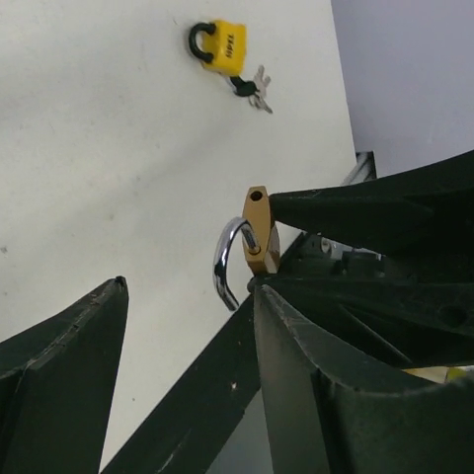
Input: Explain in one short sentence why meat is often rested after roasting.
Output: Resting lets the juices settle so the meat stays moist when it is cut.
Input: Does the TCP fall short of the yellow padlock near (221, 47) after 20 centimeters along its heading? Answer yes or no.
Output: Yes
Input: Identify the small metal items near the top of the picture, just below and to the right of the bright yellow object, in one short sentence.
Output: They are keys.
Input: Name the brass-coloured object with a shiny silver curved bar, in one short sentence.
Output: It is a padlock.
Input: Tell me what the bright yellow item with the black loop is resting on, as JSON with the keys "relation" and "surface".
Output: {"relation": "on", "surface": "white surface"}
